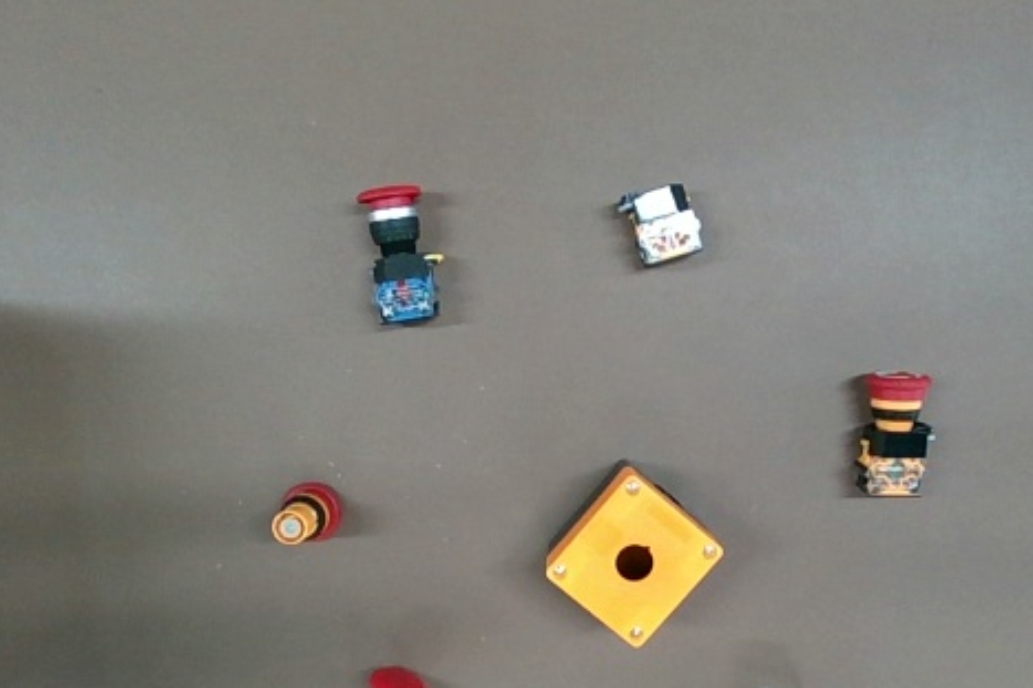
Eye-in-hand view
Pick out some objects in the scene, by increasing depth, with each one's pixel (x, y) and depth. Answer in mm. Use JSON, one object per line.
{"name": "blue contact block", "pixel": [408, 299], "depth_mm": 499}
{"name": "yellow box", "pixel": [633, 554], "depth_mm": 502}

